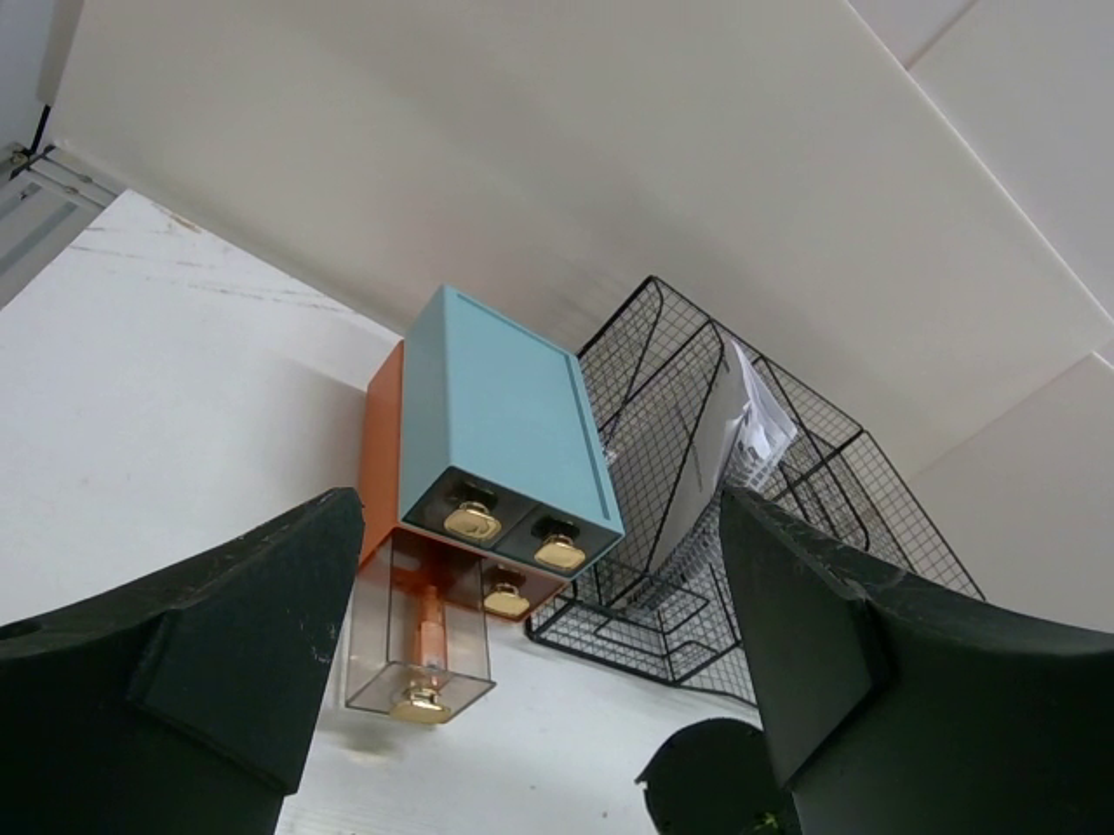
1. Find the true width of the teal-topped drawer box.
The real width of the teal-topped drawer box is roughly 6.7 in.
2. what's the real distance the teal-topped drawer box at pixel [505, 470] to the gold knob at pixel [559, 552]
As the crow flies, the teal-topped drawer box at pixel [505, 470] to the gold knob at pixel [559, 552] is 3.1 in.
